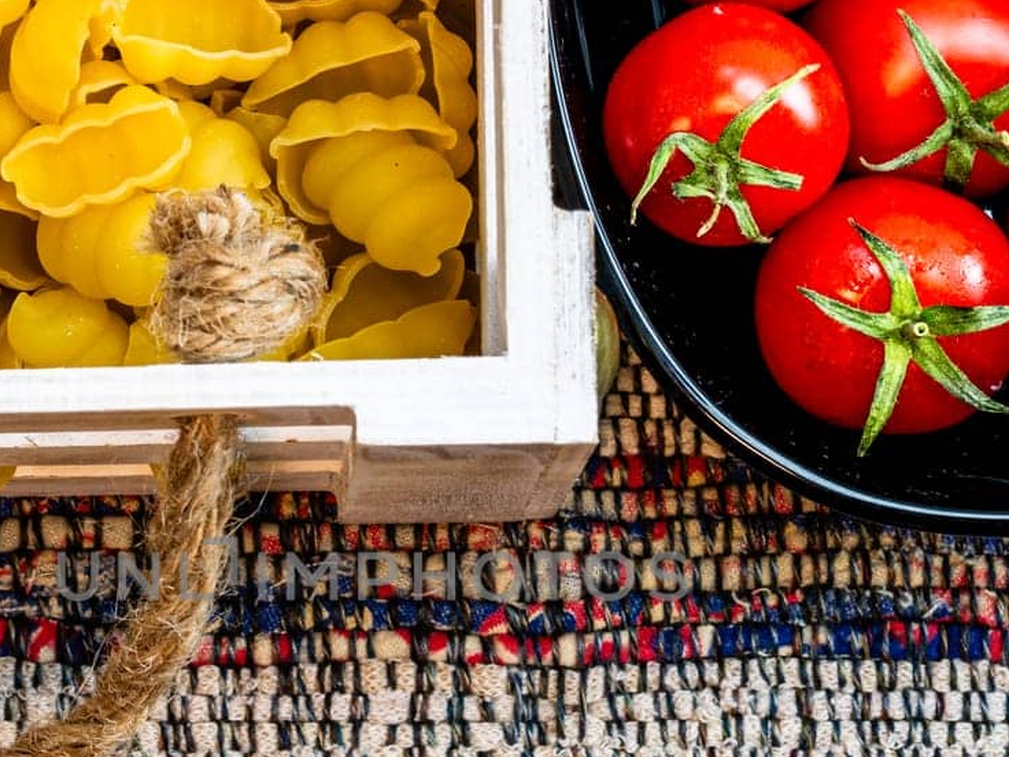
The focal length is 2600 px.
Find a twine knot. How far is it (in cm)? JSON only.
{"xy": [231, 277], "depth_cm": 39.6}
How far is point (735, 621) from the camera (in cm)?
53.4
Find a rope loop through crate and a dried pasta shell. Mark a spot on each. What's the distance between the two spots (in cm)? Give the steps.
Rope loop through crate: at (154, 645), depth ≈ 42.5 cm
Dried pasta shell: at (99, 152), depth ≈ 44.6 cm
Gap in the image plane ≈ 8.5 cm
Depth gap = 44.6 - 42.5 = 2.1 cm
Distance = √(gap in the image plane² + depth gap²) = √(8.5² + 2.1²) = 8.8 cm
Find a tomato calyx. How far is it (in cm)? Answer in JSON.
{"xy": [912, 338], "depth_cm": 44.0}
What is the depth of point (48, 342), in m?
0.456
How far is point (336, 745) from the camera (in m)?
0.534
